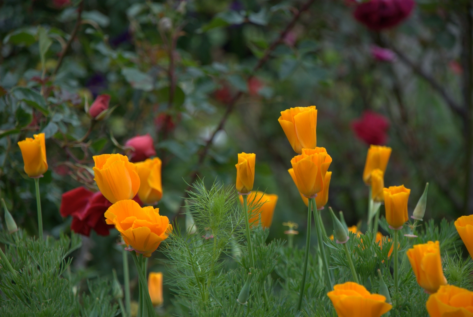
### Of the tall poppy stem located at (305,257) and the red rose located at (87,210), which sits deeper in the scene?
The red rose

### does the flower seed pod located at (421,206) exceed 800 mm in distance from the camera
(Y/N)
N

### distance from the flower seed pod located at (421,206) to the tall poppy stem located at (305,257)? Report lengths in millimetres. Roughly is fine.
About 112 mm

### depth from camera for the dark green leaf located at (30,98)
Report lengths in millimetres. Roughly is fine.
About 551 mm

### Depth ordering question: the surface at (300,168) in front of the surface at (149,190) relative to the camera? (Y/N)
Y

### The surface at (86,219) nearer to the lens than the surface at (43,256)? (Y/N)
N

